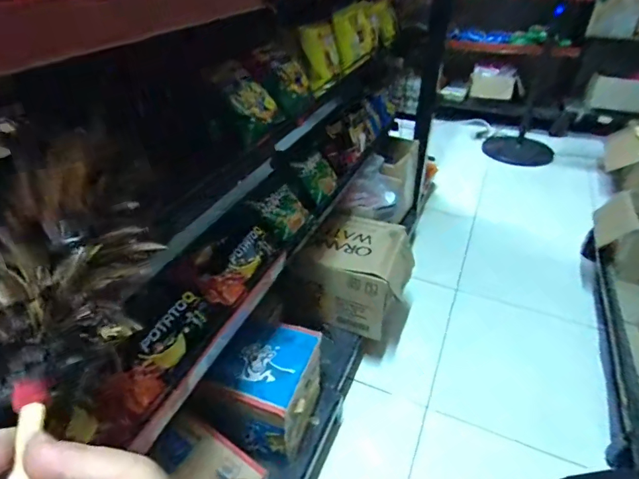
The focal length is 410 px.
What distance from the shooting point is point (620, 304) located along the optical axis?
4.180ft

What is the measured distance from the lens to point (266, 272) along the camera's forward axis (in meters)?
0.783

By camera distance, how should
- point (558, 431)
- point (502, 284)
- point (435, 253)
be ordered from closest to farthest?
point (558, 431)
point (502, 284)
point (435, 253)

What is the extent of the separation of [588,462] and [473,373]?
52.3 centimetres

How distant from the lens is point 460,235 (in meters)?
2.065

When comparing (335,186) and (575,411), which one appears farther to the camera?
(575,411)

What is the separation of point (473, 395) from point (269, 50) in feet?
5.947

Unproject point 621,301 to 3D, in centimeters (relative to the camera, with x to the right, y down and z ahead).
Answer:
(94.1, 19.3, 128.6)

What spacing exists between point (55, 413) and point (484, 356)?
1789 mm

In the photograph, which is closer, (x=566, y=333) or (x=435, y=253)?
(x=566, y=333)

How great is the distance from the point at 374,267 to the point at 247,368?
1.523 feet

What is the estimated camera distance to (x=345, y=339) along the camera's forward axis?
1.157 meters

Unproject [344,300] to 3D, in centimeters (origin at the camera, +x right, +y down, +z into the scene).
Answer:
(6.6, 16.3, 110.0)

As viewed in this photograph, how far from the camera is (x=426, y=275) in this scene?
224.1cm

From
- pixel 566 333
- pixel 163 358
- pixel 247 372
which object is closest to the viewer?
pixel 163 358

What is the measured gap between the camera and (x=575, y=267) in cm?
165.6

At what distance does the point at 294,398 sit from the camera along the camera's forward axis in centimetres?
76.8

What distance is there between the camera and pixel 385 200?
4.144 feet

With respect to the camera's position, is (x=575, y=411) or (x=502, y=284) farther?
(x=502, y=284)

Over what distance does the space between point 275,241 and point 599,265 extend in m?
1.346

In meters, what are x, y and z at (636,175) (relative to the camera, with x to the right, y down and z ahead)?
(1.373, -0.277, 1.786)

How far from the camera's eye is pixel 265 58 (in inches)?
29.18

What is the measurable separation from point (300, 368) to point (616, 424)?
0.825m
